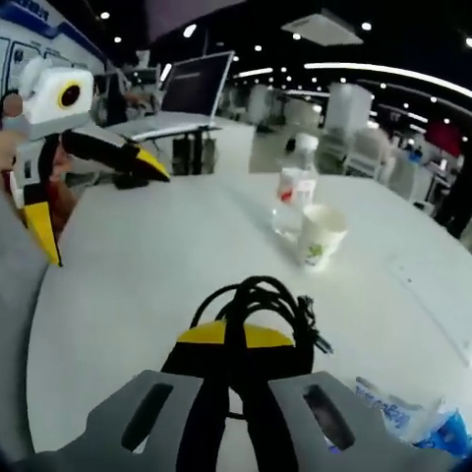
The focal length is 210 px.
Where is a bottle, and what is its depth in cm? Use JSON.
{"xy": [299, 176], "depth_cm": 29.7}
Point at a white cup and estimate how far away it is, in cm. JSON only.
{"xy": [321, 243], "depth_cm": 25.9}
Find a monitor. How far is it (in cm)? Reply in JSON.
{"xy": [196, 81], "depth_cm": 53.9}
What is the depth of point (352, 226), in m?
0.42
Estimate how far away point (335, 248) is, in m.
0.27
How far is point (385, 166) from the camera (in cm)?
211.6
